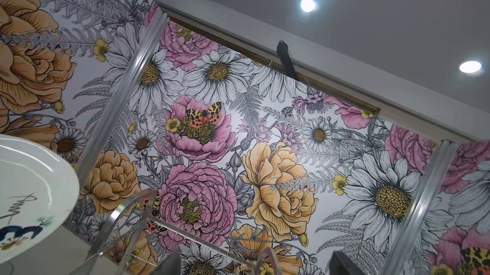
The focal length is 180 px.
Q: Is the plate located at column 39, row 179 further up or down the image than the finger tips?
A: Up.
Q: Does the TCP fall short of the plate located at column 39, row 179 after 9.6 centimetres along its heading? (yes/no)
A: Yes.
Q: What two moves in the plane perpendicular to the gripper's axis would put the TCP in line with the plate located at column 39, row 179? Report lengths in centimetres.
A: left 30.7 / down 5.6
